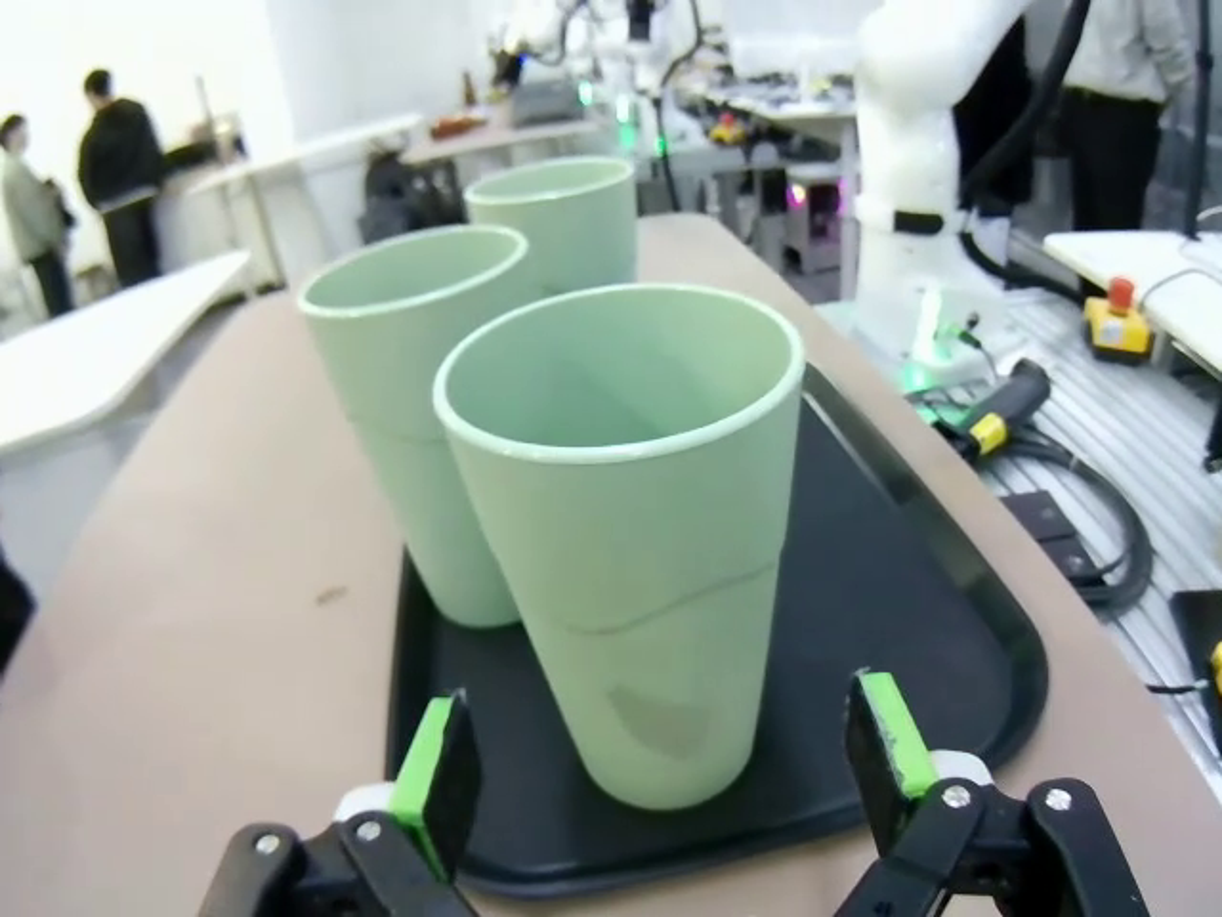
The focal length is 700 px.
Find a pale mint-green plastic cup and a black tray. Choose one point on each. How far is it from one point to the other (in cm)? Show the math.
Pale mint-green plastic cup: pixel (621, 419), depth: about 21.0 cm
Black tray: pixel (888, 591), depth: about 29.6 cm
Difference in the image plane: about 14.1 cm
Depth difference = 29.6 - 21.0 = 8.6 cm
Straight-line distance = sqrt(difference in the image plane^2 + depth difference^2) = sqrt(14.1^2 + 8.6^2) = 16.5 cm
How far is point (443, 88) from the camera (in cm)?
427.6
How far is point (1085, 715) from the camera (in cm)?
22.0
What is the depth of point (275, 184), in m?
3.173
